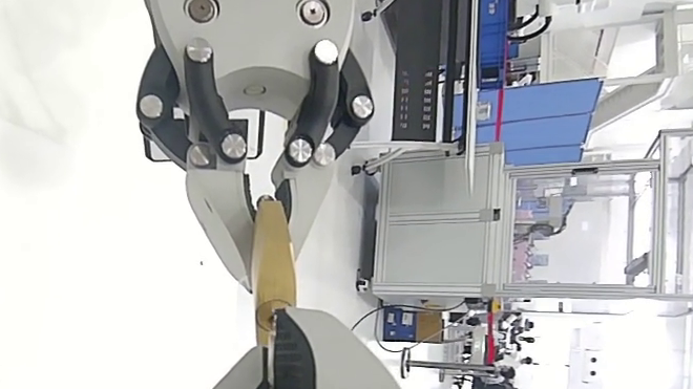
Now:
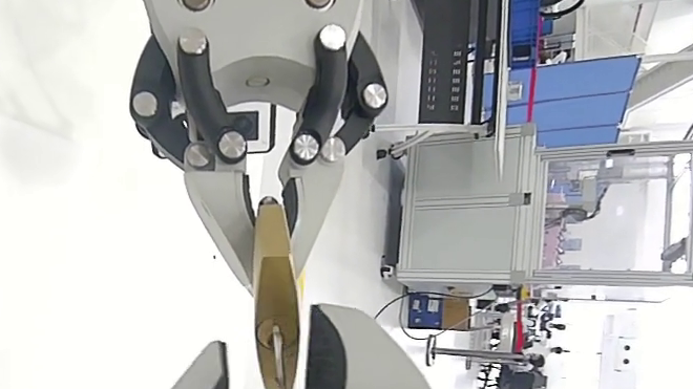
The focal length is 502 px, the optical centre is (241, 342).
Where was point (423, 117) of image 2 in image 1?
[396, 135]
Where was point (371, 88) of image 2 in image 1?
[358, 100]
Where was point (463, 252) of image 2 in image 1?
[436, 266]
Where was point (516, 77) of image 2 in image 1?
[484, 97]
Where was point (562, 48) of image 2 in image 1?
[527, 71]
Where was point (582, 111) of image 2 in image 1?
[547, 131]
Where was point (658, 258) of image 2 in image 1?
[622, 272]
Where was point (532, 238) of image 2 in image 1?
[502, 253]
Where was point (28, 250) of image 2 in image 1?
[23, 251]
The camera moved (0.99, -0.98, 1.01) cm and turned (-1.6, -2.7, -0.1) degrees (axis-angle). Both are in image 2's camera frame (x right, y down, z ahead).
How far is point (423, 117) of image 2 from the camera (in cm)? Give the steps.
In image 1: (396, 135)
Lens distortion: small
Without the rotation = (396, 135) rotated by (1.6, 2.7, 0.1) degrees = (425, 115)
Disparity in x = 425 - 423 = 2 px, too small to triangulate
Depth by eye ≈ 272.3 cm
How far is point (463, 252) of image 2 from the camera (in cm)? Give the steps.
In image 1: (436, 266)
Lens distortion: small
Without the rotation = (436, 266) rotated by (1.6, 2.7, 0.1) degrees = (465, 250)
Disparity in x = 465 - 463 = 2 px, too small to triangulate
Depth by eye ≈ 298.8 cm
